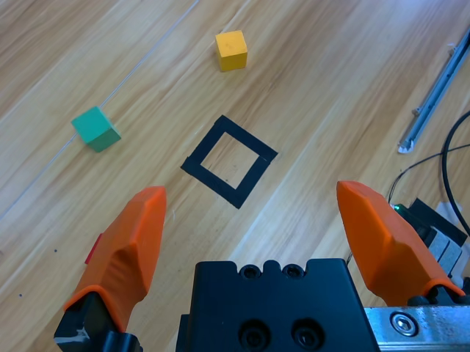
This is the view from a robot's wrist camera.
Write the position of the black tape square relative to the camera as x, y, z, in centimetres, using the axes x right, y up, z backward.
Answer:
[0.3, -2.5, -40.9]
